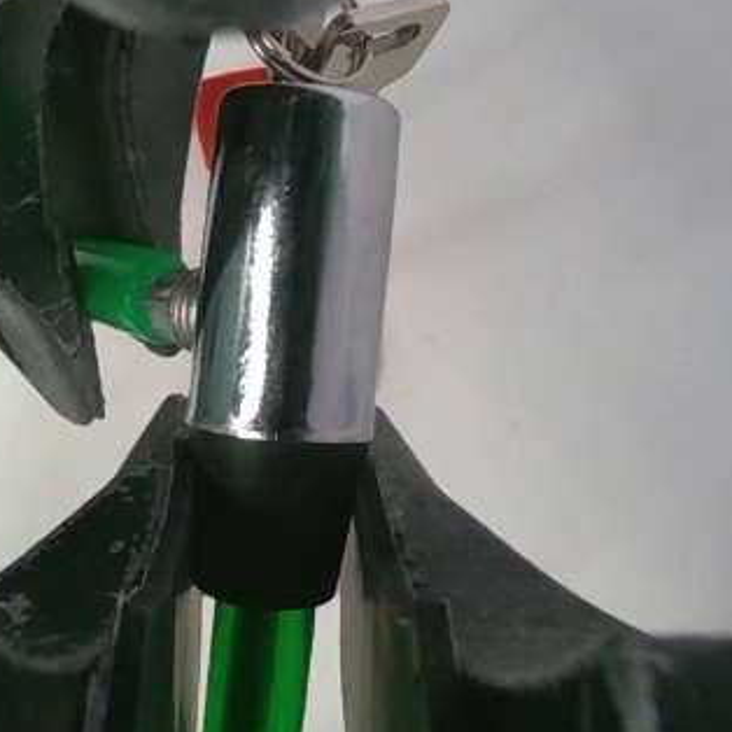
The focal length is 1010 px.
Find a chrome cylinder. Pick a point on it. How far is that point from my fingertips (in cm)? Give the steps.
Where the fingertips would meet: at (279, 424), depth ~ 14.9 cm
Chrome cylinder: at (306, 164), depth ~ 11.5 cm
Ahead = object depth - fingertip depth = 11.5 - 14.9 = -3.4 cm
Right of the fingertips ~ 0.3 cm
Down from the fingertips ~ -3.4 cm
Distance = sqrt(ahead**2 + right**2 + down**2) = sqrt((-3.4)**2 + 0.3**2 + (-3.4)**2) = 4.8 cm
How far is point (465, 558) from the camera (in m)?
0.088
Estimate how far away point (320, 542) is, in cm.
11.3
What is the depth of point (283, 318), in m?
0.113
